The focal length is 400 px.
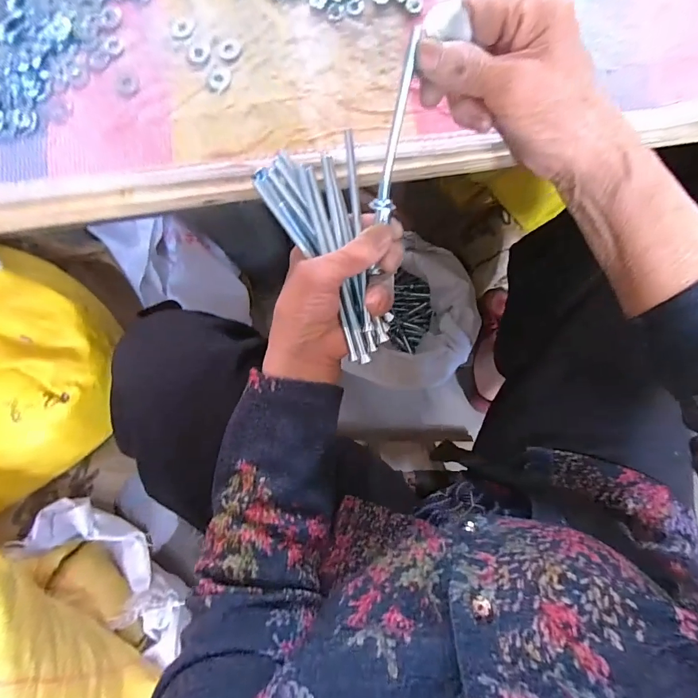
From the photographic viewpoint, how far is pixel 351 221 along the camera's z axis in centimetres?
29.7

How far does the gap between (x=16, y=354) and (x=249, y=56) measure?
358 mm

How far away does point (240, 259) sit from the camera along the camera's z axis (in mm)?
704

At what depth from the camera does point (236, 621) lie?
27.4 cm

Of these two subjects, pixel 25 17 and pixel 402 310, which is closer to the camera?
pixel 25 17

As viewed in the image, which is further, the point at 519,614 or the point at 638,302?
the point at 638,302

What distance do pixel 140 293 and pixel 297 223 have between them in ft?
1.103

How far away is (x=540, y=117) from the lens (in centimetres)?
21.7

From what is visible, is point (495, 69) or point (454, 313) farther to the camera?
point (454, 313)

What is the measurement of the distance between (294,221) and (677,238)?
0.238 meters

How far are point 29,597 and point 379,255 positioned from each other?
0.438 m

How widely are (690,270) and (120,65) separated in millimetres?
456

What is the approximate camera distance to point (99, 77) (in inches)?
13.65

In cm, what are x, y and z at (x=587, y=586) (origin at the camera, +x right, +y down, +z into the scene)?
(12.7, 12.6, 21.3)

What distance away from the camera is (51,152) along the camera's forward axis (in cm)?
33.7

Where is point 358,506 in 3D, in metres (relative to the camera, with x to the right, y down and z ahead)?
(0.009, 0.144, 0.367)

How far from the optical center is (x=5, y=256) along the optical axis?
42.6 cm

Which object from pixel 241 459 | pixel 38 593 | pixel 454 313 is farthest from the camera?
pixel 454 313

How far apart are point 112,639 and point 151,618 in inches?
1.67

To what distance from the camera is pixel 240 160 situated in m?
0.331

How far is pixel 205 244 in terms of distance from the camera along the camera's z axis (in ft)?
1.994

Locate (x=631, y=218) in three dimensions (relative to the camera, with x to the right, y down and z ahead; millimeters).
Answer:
(165, -76, 235)

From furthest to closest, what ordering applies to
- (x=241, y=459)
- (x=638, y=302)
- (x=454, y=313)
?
(x=454, y=313) > (x=241, y=459) > (x=638, y=302)
